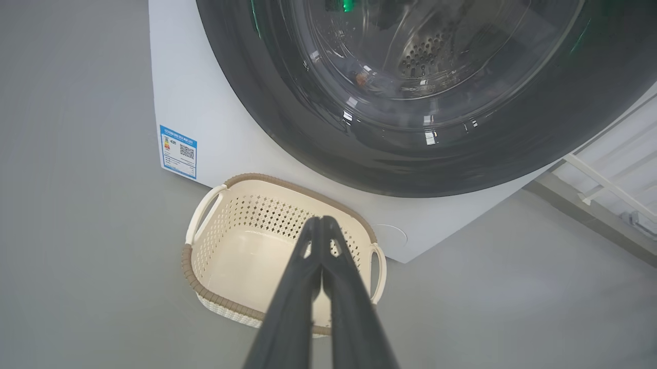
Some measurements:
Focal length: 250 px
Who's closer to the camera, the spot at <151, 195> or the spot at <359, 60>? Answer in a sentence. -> Between the spot at <151, 195> and the spot at <359, 60>, the one closer to the camera is the spot at <359, 60>.
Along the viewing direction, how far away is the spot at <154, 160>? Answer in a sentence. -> The spot at <154, 160> lies at roughly 53.7 centimetres from the camera.
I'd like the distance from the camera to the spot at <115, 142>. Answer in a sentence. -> The spot at <115, 142> appears at a camera distance of 52.6 centimetres.
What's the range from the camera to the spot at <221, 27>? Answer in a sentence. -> By my estimate, the spot at <221, 27> is 27.5 centimetres from the camera.
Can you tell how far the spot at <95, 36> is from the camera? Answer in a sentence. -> The estimated depth of the spot at <95, 36> from the camera is 68.7 centimetres.
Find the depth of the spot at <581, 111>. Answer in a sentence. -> The camera is separated from the spot at <581, 111> by 25.9 centimetres.
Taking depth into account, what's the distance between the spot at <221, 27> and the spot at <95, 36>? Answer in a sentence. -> As the crow flies, the spot at <221, 27> to the spot at <95, 36> is 73.3 centimetres.
